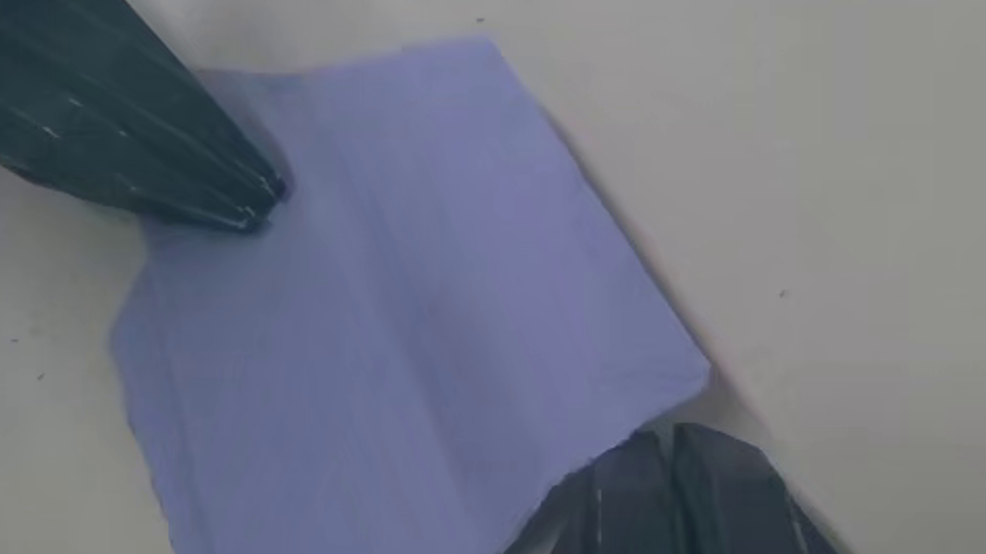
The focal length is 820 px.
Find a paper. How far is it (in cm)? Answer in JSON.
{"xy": [367, 382], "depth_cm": 11.3}
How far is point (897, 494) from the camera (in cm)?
9.3
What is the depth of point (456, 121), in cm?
13.4
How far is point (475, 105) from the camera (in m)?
0.135
